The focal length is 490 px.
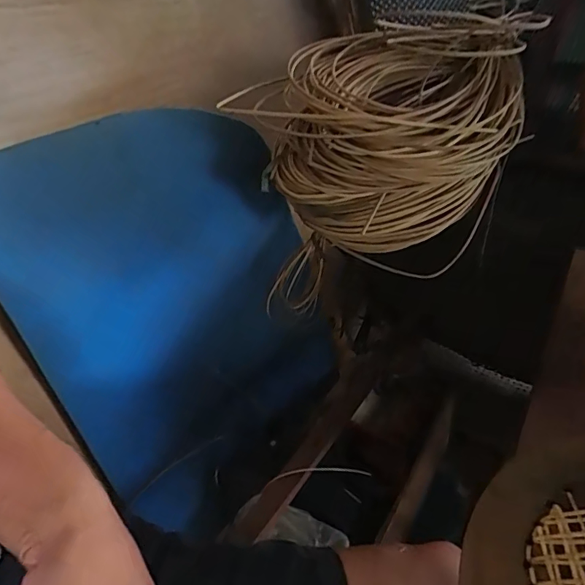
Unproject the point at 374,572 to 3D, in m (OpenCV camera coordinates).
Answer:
(0.067, 0.228, 0.399)

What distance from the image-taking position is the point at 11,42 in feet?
2.049

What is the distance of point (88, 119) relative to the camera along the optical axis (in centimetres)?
70.4

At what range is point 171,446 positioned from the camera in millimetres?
767

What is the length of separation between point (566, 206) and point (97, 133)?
664 millimetres

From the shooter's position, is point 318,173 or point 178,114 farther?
point 178,114

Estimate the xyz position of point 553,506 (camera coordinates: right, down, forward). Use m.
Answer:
(0.177, 0.145, 0.332)

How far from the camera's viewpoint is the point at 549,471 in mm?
352

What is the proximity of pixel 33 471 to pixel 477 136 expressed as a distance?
19.95 inches

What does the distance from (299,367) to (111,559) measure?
2.325 ft

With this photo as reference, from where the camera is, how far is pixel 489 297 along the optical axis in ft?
2.804

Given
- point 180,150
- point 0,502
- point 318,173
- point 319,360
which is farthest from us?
point 319,360

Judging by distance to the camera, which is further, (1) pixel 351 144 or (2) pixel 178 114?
(2) pixel 178 114

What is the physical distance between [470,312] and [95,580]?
78.3cm

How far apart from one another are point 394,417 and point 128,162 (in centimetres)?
71.7

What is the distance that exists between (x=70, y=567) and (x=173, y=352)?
0.541m

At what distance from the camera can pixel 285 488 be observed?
0.677 m

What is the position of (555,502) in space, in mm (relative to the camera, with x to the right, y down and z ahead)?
(179, 143, 335)

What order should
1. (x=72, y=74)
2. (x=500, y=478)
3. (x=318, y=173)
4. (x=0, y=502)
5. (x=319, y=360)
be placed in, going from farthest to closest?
(x=319, y=360) → (x=72, y=74) → (x=318, y=173) → (x=500, y=478) → (x=0, y=502)

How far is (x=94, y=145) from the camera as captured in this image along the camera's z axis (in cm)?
69.9

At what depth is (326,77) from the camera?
25.10 inches

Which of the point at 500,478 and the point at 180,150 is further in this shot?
the point at 180,150

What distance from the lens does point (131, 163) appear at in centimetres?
72.3
